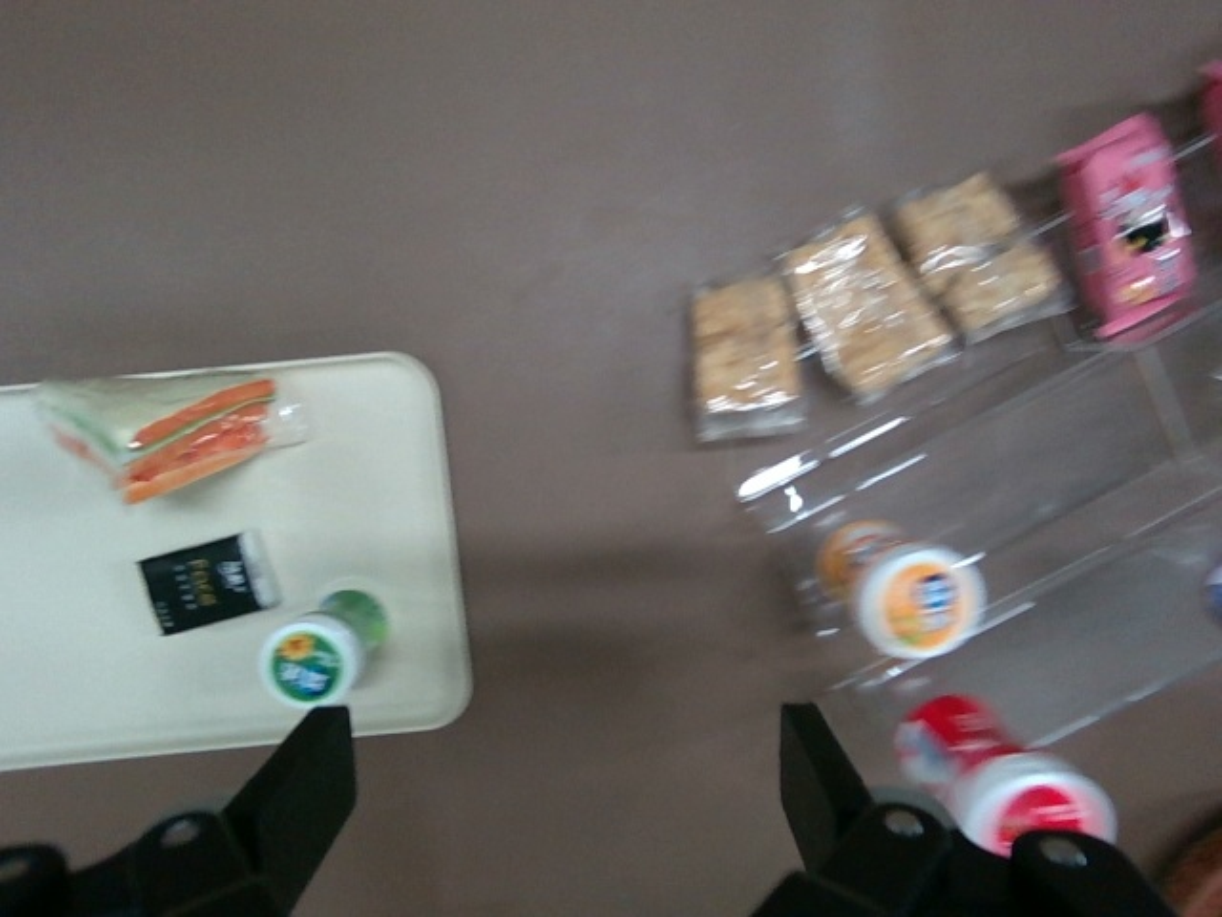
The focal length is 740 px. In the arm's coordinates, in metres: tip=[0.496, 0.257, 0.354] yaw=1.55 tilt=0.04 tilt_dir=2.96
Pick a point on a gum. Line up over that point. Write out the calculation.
Gum: at (310, 656)
Going straight down, the gripper lands at: (604, 492)
Gap right in the picture ≈ -0.174 m
Gap up in the picture ≈ -0.083 m
Picture right, in the arm's axes = (cos(yaw), sin(yaw)) = (cos(1.55), sin(1.55)) = (0.021, 1.000)
Picture up, in the arm's axes = (-sin(yaw), cos(yaw)) = (-1.000, 0.021)
Move = gap right · picture right + gap up · picture up = -0.174 · (0.021, 1.000) + (-0.083) · (-1.000, 0.021) = (0.079, -0.176) m
Target = tip + move = (0.496, 0.257) + (0.079, -0.176) = (0.575, 0.081) m
Distance to move = √(0.079² + (-0.176)²) = 0.193 m
Lined up already (within 0.02 m)? 0.193 ≥ 0.02, so no
